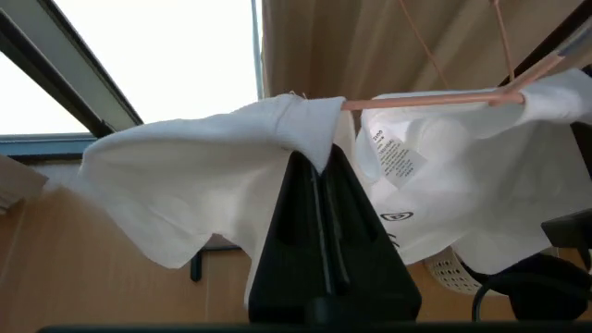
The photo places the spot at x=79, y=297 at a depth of 1191 mm.
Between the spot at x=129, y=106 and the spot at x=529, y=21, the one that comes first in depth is the spot at x=529, y=21.
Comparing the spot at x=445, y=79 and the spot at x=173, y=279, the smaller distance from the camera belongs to the spot at x=445, y=79.
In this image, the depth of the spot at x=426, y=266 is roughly 1304 mm.
